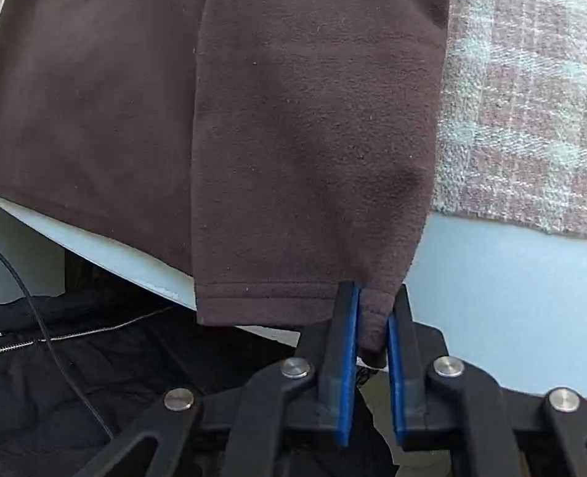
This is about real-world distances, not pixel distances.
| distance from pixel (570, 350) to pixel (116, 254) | 21.8 centimeters. |
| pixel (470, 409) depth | 6.1 centimeters. |
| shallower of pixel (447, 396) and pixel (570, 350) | Pixel (447, 396). |
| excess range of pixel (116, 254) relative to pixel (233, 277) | 5.7 centimeters. |
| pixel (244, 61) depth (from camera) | 12.8 centimeters. |
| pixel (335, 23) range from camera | 11.6 centimeters. |
